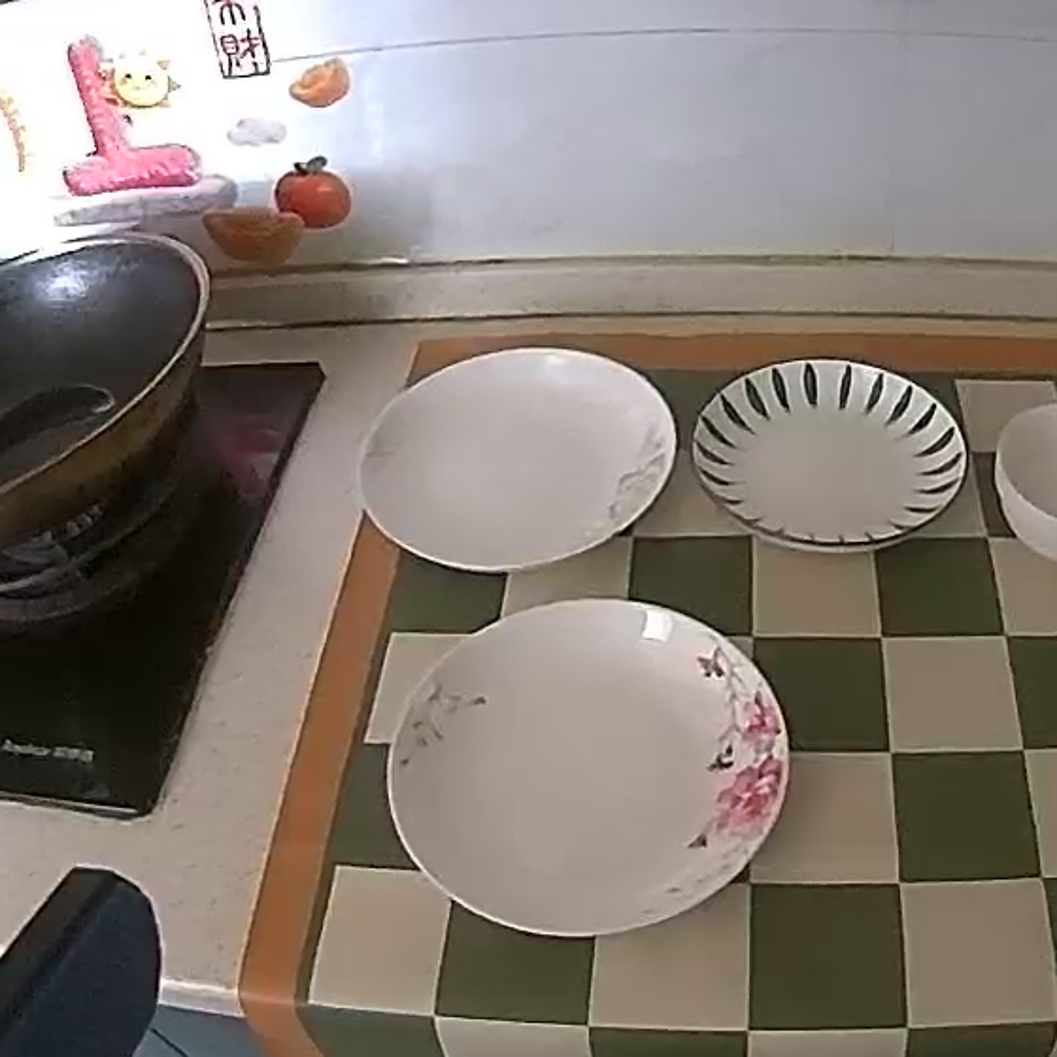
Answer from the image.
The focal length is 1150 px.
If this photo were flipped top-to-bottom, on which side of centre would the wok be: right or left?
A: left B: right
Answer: A
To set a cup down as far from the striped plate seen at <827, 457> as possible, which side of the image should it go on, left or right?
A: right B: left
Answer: B
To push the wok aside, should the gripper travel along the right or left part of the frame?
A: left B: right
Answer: A
